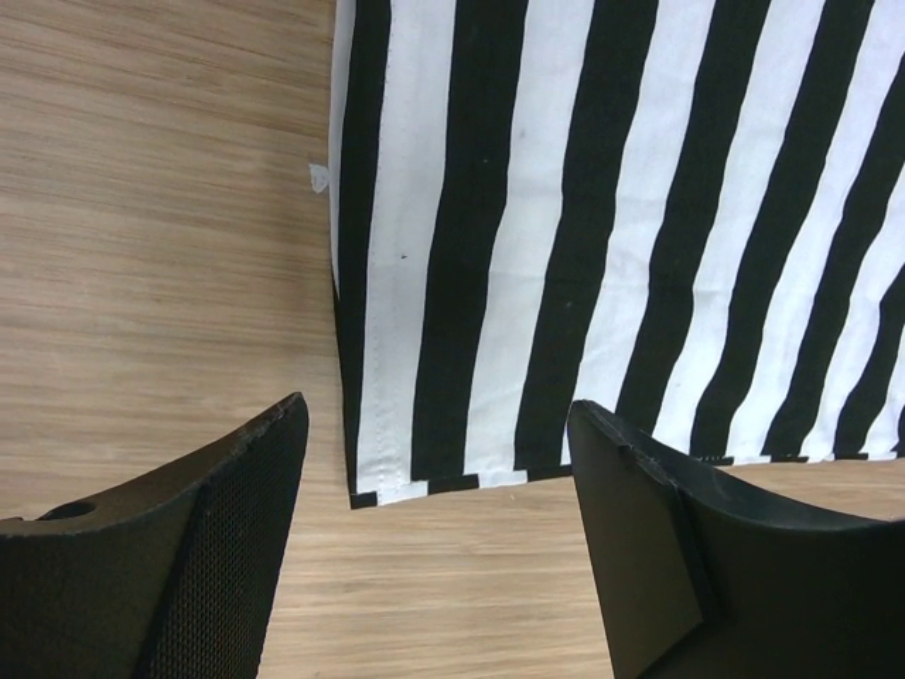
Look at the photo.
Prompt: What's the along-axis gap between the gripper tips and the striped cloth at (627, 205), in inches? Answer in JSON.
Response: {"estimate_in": 2.5}

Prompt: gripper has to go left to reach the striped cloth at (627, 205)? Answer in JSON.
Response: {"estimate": false}

